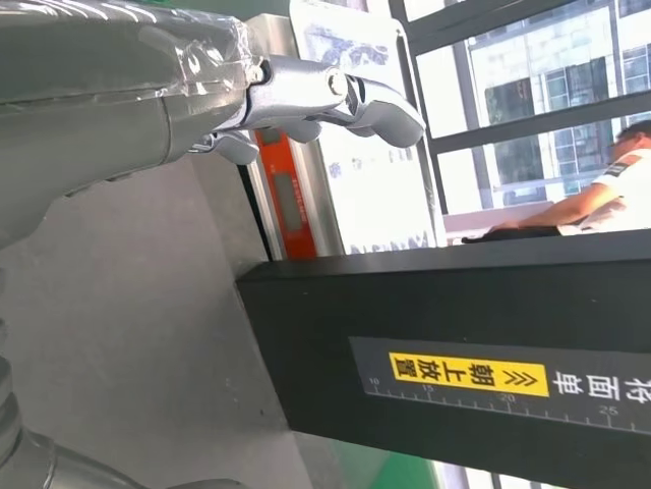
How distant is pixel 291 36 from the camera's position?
0.374 m

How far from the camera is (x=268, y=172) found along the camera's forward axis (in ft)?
1.310

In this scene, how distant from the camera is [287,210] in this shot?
0.403 metres

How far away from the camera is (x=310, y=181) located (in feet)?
1.278
